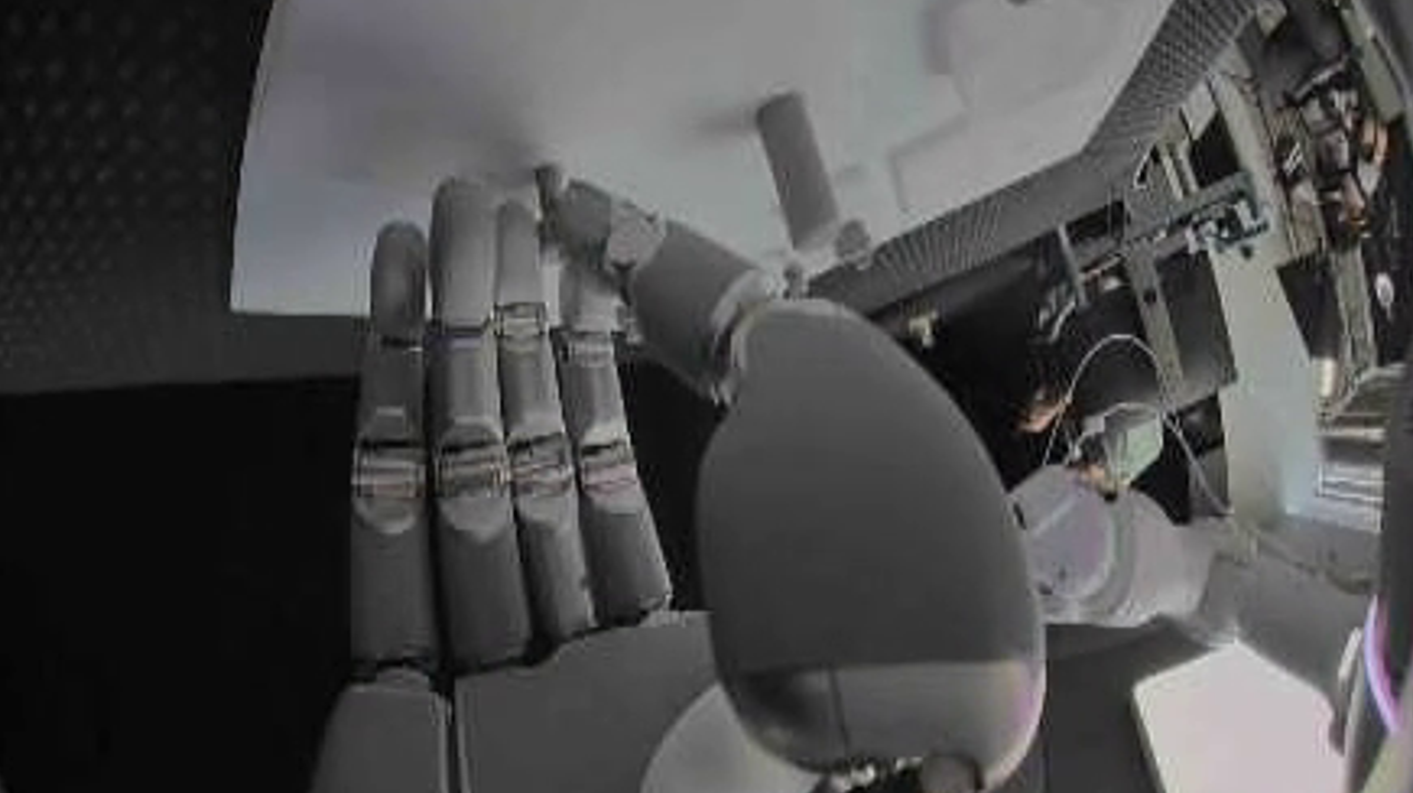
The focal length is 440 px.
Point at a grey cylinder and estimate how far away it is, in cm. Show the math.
Pixel: (794, 157)
Opposite edges: (777, 95), (820, 245)
Apparent size = sqrt((820 - 777)^2 + (245 - 95)^2) = 156 px
Physical size: about 4.2 cm
Depth = focal length * physical size / apparent size = 440 * 4.2 / 156 = 11.8 cm
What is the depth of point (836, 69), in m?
0.132
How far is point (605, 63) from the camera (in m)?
0.102
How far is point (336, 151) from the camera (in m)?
0.088
